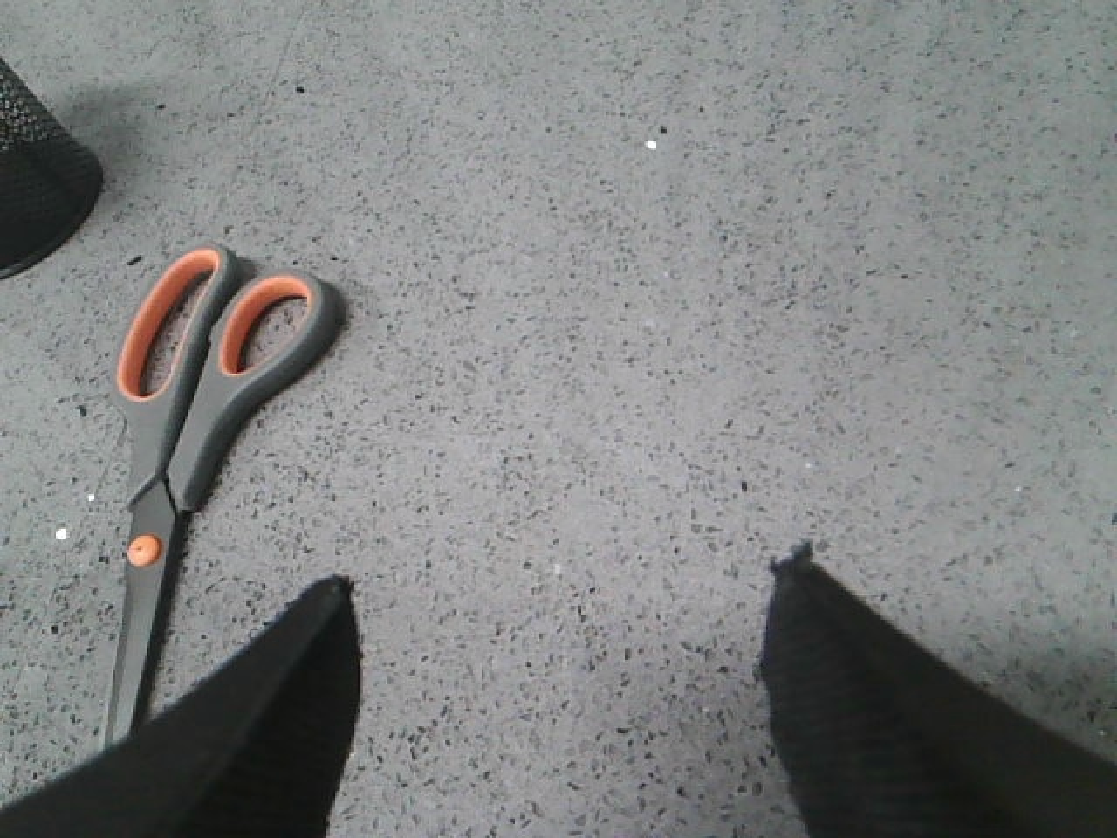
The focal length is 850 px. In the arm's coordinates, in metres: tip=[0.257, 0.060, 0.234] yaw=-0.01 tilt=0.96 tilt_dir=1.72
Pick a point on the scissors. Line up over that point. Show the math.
Scissors: pixel (184, 456)
Spot straight below the gripper: (678, 782)
Error right in the picture ~ -0.151 m
Error up in the picture ~ 0.106 m
Picture right, in the arm's axes = (cos(yaw), sin(yaw)) = (cos(-0.01), sin(-0.01)) = (1.000, -0.010)
Picture up, in the arm's axes = (-sin(yaw), cos(yaw)) = (0.010, 1.000)
Move = error right * picture right + error up * picture up = -0.151 * (1.000, -0.010) + 0.106 * (0.010, 1.000) = (-0.150, 0.108) m
Goal = tip + move = (0.257, 0.060) + (-0.150, 0.108) = (0.107, 0.168) m
Length of the move = sqrt((-0.150)**2 + 0.108**2) = 0.185 m
Lined up before the move (within 0.02 m)? 0.185 >= 0.02, so no
